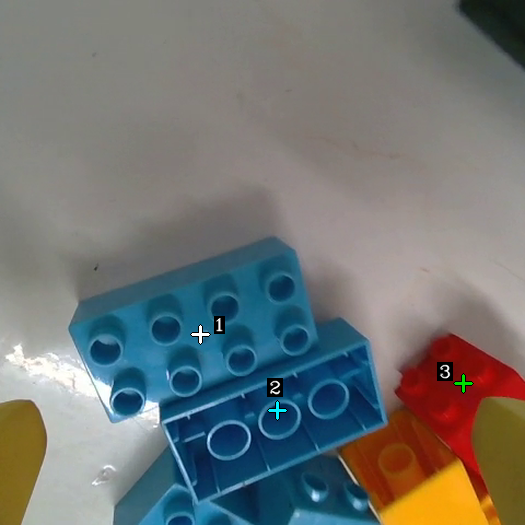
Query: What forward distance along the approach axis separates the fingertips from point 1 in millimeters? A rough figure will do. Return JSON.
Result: {"result_mm": 28}
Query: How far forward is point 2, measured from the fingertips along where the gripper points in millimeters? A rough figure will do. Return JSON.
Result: {"result_mm": 29}
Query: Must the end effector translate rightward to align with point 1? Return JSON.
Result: {"result": false}
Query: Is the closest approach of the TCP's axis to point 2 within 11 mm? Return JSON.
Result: {"result": false}
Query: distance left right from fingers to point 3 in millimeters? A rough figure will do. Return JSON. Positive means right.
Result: {"right_mm": 68}
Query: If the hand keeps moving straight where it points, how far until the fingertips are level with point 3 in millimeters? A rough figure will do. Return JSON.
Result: {"result_mm": 41}
